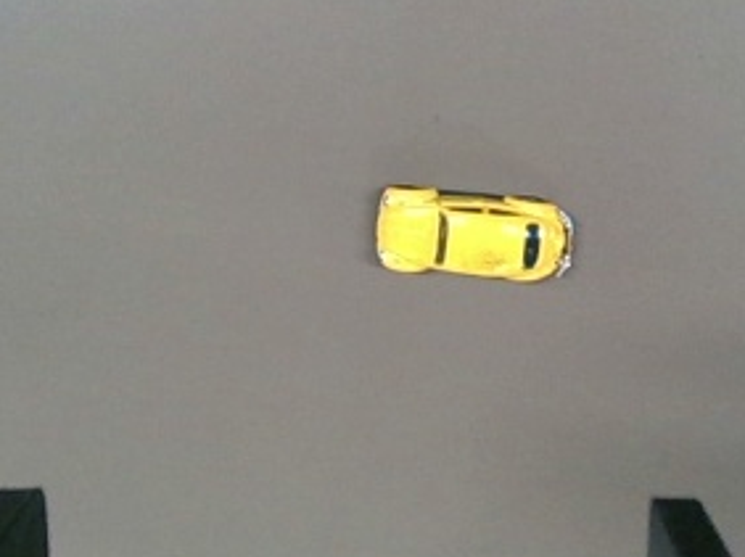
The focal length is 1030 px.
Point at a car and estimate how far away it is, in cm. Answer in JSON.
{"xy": [474, 230], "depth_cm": 56.4}
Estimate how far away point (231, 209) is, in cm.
60.3
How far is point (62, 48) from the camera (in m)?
0.597
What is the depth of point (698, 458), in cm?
60.6
